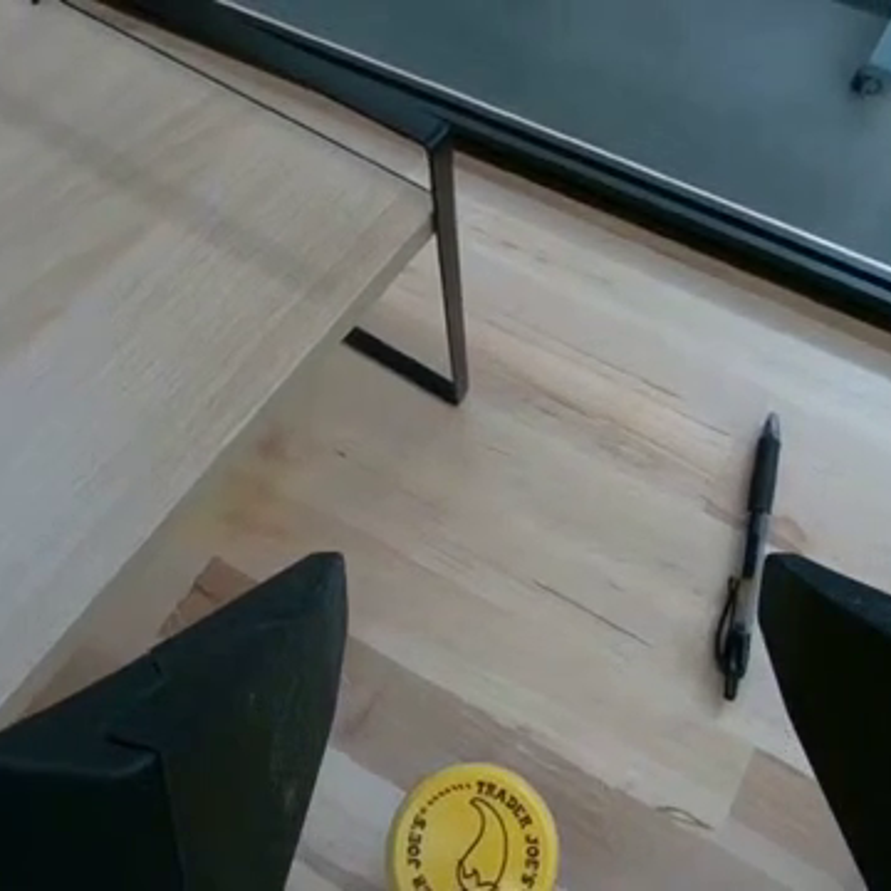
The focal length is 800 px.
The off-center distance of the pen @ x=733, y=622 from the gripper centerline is 100 mm right.
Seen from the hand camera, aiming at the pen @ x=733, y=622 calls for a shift down.
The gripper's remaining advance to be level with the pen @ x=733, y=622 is 212 mm.
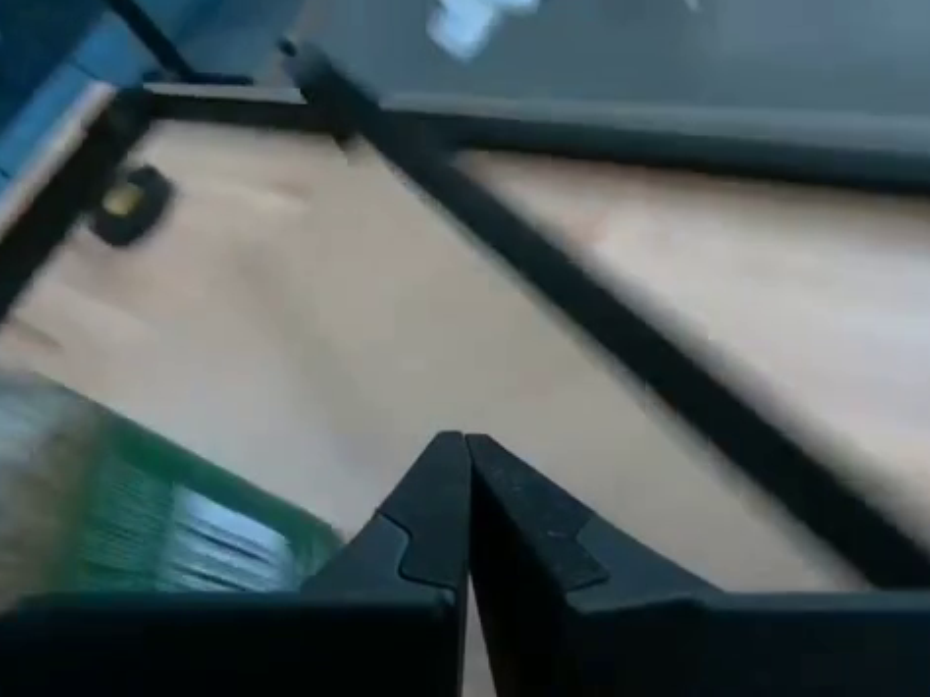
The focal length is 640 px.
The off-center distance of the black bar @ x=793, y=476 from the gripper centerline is 135 mm right.
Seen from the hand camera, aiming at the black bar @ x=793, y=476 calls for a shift down.
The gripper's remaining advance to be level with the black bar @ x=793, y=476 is 111 mm.
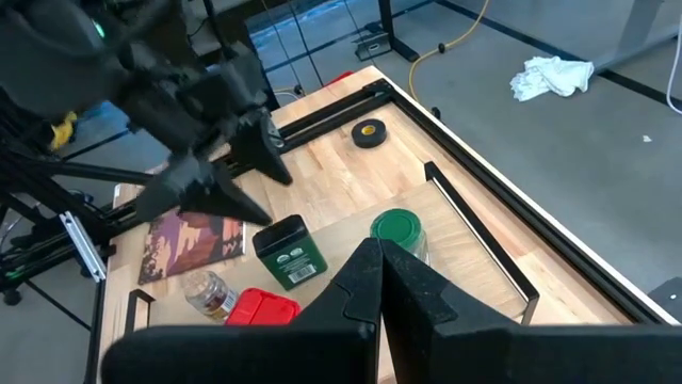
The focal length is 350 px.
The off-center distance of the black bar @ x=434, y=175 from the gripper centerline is 101 mm right.
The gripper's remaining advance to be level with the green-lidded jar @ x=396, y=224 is 176 mm.
